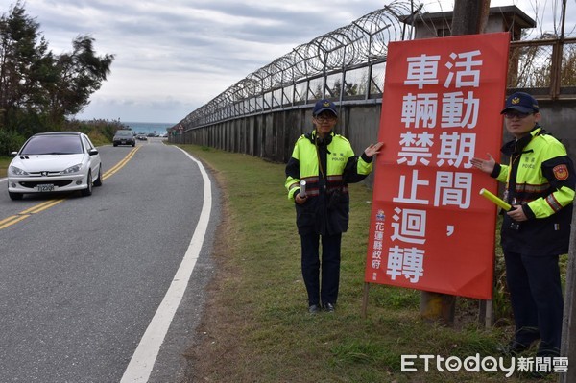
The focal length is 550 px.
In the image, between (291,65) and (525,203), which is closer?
(525,203)

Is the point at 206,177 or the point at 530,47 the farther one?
the point at 206,177

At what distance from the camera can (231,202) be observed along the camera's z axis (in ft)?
38.5

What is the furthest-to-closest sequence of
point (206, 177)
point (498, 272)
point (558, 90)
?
1. point (206, 177)
2. point (558, 90)
3. point (498, 272)

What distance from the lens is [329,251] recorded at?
473cm

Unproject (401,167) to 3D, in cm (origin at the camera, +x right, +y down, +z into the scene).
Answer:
(87, -18, 424)

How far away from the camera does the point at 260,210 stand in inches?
401

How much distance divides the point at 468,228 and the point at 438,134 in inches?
28.6

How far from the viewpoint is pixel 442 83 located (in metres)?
4.06

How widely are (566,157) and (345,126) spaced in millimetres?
10452

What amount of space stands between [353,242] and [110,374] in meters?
4.10

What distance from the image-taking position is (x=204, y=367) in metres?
3.84

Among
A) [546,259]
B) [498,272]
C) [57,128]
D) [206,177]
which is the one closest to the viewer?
[546,259]

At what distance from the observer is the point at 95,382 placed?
3.64 m

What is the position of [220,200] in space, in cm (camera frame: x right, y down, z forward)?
(-151, 19, 1228)

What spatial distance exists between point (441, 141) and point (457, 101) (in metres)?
0.31

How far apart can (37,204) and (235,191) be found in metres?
4.40

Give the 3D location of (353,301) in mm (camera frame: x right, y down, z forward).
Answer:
(588, 988, 4930)

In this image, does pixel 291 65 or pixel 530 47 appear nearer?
pixel 530 47

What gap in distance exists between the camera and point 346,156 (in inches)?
181

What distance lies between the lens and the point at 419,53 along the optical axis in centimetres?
416

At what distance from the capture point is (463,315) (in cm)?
462

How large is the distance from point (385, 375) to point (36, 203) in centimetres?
1046
